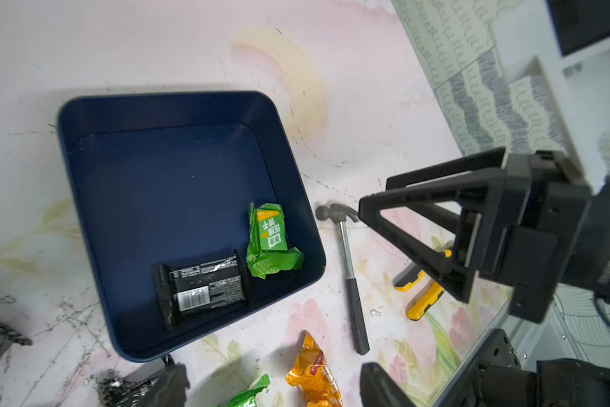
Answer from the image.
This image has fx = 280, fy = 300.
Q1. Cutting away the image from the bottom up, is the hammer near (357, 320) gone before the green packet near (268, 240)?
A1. Yes

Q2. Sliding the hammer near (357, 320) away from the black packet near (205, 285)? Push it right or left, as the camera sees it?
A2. Right

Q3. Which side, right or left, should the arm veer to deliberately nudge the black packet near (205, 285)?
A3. Left

